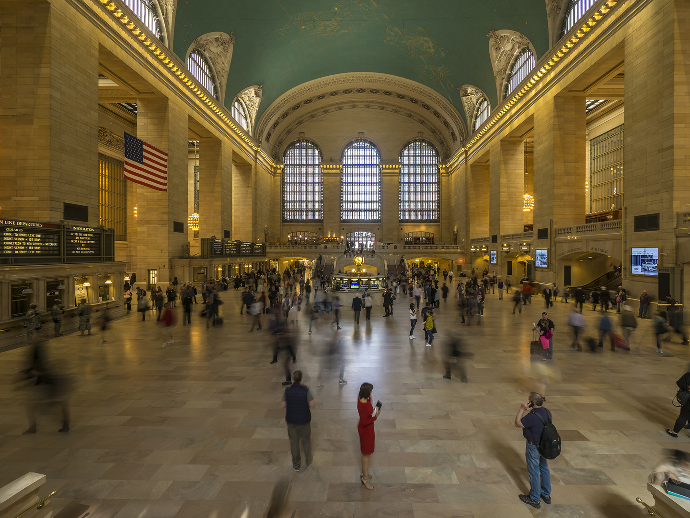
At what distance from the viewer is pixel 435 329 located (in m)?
9.51

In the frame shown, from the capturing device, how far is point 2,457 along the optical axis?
4.42m

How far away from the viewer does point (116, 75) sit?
18468 millimetres

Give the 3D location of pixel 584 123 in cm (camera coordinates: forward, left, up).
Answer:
(1997, -1305, 738)

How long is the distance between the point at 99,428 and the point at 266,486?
2.74 metres

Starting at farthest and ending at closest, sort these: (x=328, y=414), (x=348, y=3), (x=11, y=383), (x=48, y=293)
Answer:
(x=348, y=3) > (x=48, y=293) > (x=11, y=383) > (x=328, y=414)

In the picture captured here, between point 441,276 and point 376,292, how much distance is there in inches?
737

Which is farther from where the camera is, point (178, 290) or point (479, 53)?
point (479, 53)

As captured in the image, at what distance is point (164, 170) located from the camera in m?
18.8

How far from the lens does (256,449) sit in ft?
14.7

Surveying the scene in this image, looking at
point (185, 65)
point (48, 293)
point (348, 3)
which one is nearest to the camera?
point (48, 293)

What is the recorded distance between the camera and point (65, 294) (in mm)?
11624

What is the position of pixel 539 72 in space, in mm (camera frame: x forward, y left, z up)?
(21026, -11092, 10627)

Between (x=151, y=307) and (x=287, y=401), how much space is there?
45.8 feet

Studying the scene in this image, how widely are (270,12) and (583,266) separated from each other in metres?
24.9

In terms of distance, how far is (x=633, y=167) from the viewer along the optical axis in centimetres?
1400

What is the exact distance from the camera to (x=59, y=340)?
33.8 feet

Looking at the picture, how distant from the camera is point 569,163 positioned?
65.8 ft

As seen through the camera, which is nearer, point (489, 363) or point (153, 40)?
point (489, 363)

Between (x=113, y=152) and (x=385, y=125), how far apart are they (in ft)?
97.4

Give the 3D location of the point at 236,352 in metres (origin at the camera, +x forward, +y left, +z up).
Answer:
(8.90, 2.52, -2.18)

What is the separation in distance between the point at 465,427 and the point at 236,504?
296 centimetres
